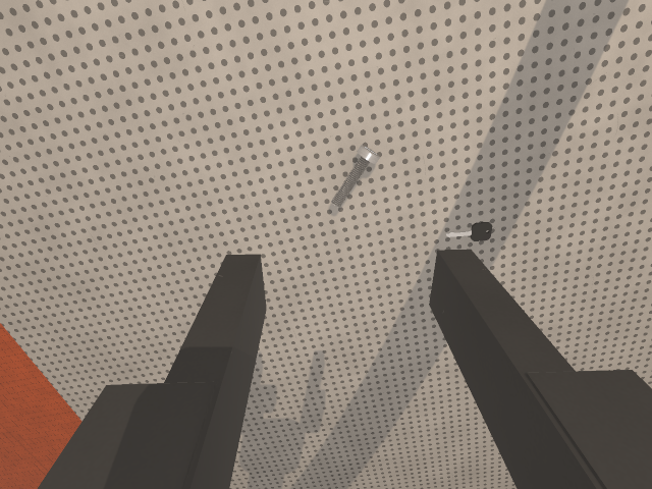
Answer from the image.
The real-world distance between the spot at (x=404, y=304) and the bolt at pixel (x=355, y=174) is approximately 19cm.
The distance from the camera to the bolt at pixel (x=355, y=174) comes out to 35cm.
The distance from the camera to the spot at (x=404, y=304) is 44cm.
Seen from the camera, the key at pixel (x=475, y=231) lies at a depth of 39cm.
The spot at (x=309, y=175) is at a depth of 36cm.
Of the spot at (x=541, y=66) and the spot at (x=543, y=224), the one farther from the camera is the spot at (x=543, y=224).
